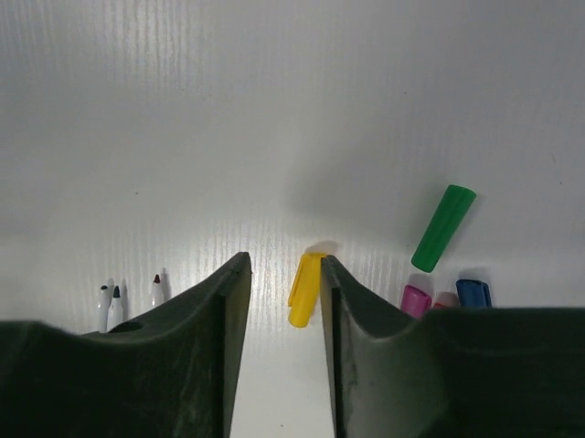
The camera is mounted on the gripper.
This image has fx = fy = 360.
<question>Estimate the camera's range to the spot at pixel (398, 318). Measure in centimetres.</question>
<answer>It's roughly 8 cm from the lens.</answer>
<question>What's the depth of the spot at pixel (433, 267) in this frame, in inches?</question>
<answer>The depth is 7 in.</answer>
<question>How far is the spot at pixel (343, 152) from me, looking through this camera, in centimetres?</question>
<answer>The depth is 17 cm.</answer>
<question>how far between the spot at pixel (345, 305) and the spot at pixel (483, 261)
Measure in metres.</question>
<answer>0.11 m</answer>
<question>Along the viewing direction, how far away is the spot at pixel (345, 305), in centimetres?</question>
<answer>Depth: 9 cm.</answer>
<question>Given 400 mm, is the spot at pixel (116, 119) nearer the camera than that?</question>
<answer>yes</answer>
